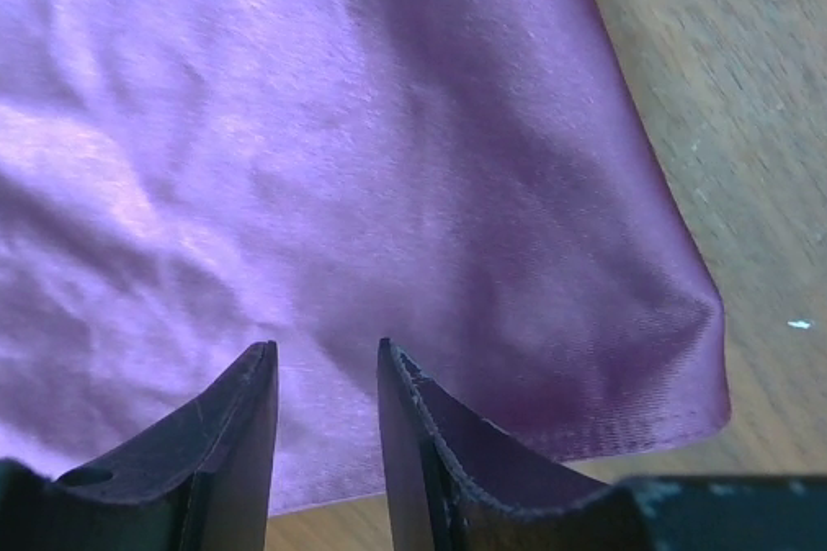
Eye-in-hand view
What lateral offset separates the cloth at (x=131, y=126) from the gripper's fingertips in cm? Leave out the unit. Positive means left. -> 4.7
What's the approach distance from the fingertips to the cloth in cm? Leave out the unit. -> 4.5
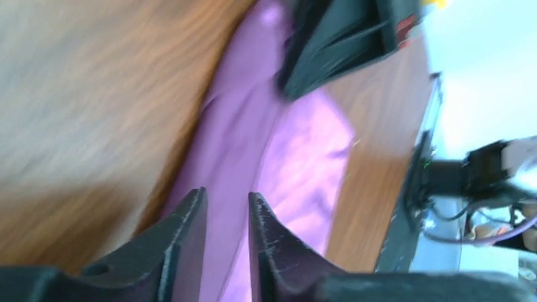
What lateral offset separates the cloth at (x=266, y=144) from the gripper's fingertips in cm? Leave out the unit. Positive means left. -> -2.2
What's the approach distance from the fingertips to the cloth in cm? Leave out the unit. -> 7.8
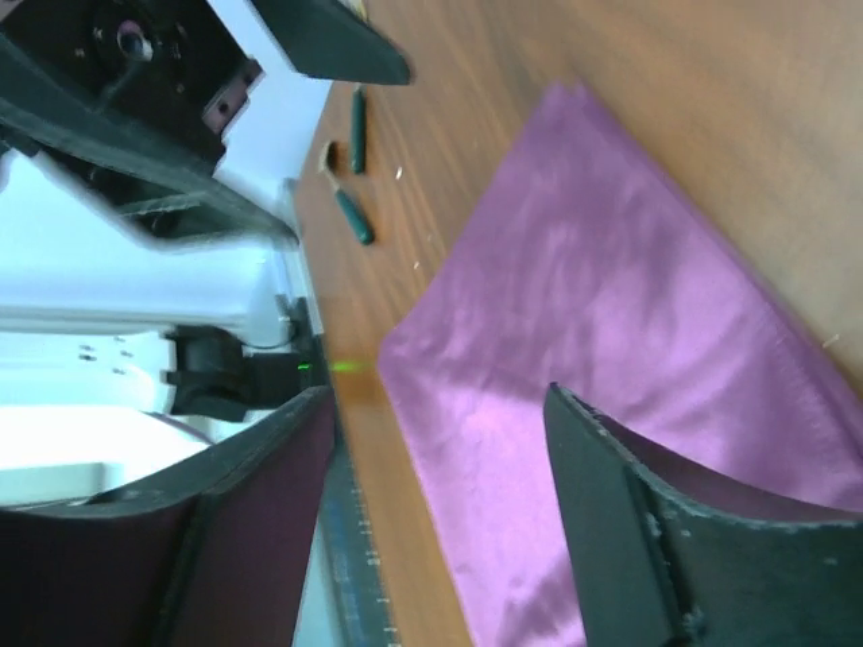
What lateral offset separates the cloth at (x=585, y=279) from the gripper's fingertips in cm? Leave out the unit. Count left as positive. -> -7.3
What's the approach distance from the fingertips to the cloth in cm? Leave out the unit. -> 10.9
